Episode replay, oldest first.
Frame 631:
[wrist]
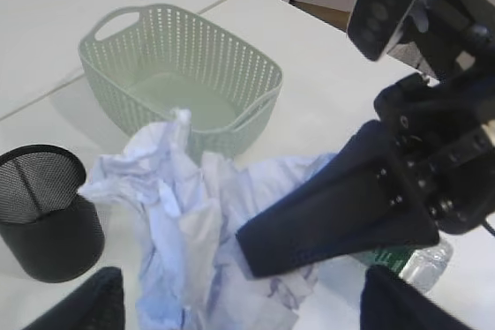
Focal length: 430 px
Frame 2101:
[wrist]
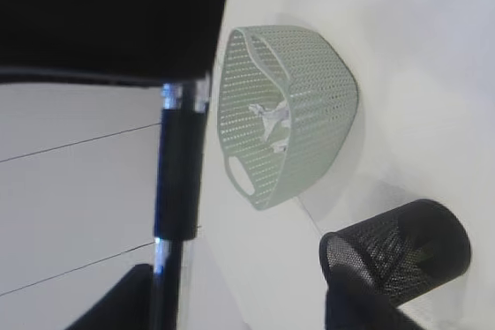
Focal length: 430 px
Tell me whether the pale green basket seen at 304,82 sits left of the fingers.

no

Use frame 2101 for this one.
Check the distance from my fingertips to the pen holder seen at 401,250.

Close to 27.8 cm.

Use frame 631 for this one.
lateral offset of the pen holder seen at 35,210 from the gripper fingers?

About 19.6 cm left.

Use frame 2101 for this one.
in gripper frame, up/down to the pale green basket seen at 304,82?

Go 1.2 cm up.

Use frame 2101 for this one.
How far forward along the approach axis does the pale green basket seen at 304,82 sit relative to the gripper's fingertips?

32.0 cm.

